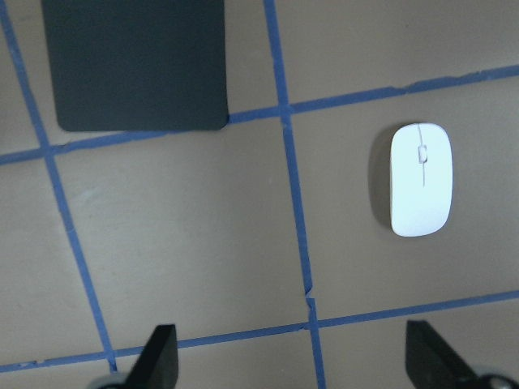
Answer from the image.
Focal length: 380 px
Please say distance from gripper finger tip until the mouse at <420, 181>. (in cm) About 25.0 cm
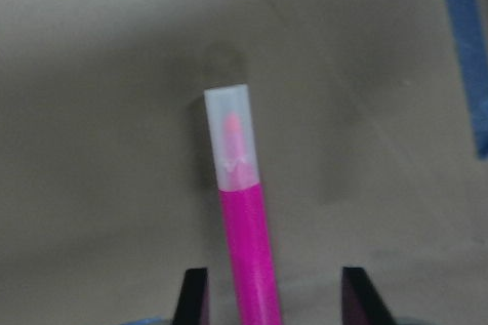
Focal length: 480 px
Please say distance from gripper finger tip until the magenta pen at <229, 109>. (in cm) About 6.5 cm
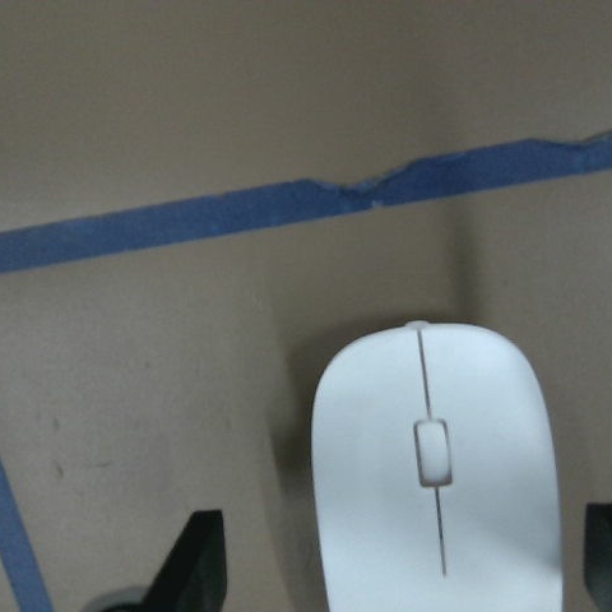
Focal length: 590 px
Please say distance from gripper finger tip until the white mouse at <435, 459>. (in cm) About 3.3 cm
